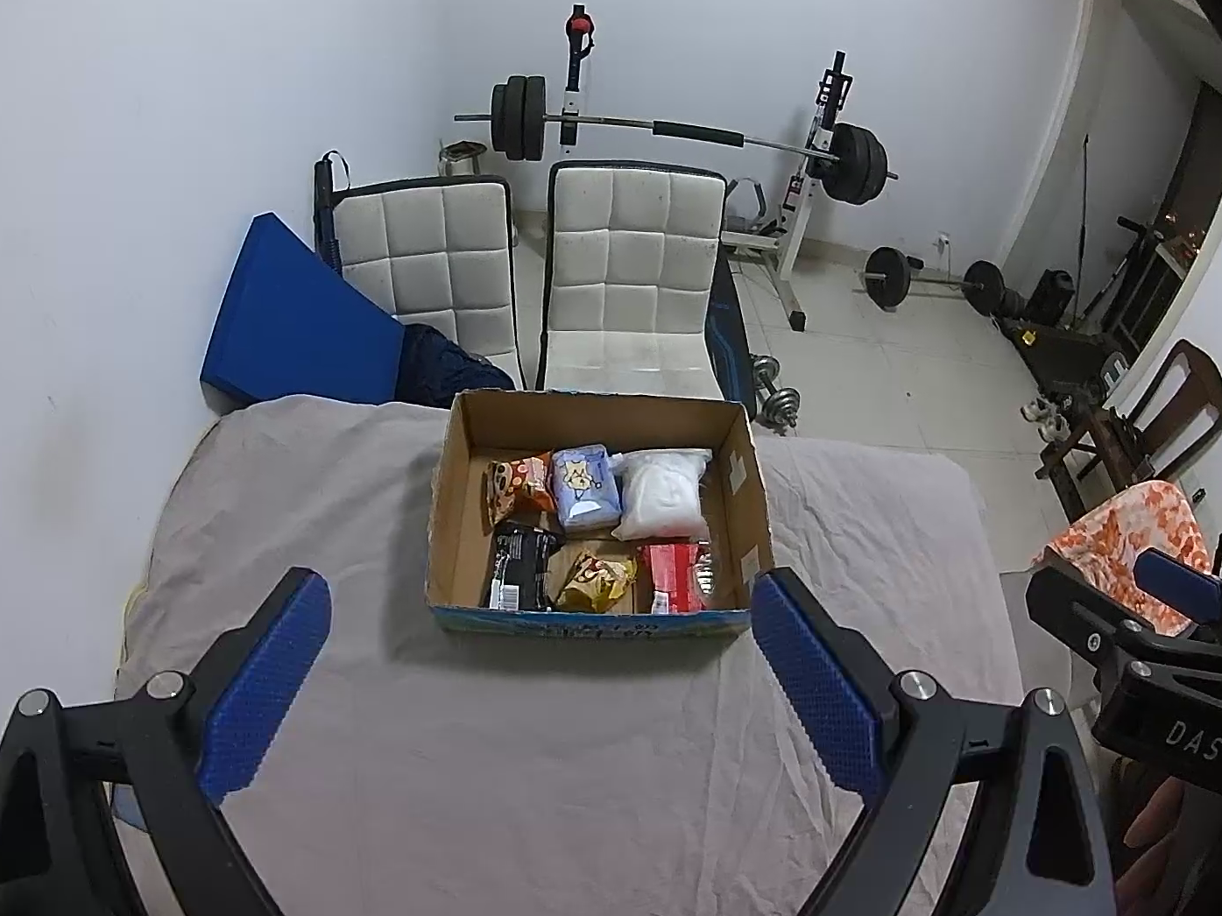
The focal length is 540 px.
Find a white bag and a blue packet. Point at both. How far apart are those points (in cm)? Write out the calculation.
White bag: at (662, 492), depth: about 59.3 cm
Blue packet: at (582, 487), depth: about 63.4 cm
Gap in the image plane: about 8.8 cm
Depth gap = 63.4 - 59.3 = 4.1 cm
Straight-line distance = sqrt(gap in the image plane^2 + depth gap^2) = sqrt(8.8^2 + 4.1^2) = 9.7 cm
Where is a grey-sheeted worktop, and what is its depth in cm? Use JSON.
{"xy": [534, 767], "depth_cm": 45.3}
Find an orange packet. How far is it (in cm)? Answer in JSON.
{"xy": [515, 480], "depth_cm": 60.7}
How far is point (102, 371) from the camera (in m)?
0.474
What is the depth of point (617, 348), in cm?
129.3
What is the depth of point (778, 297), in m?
2.180
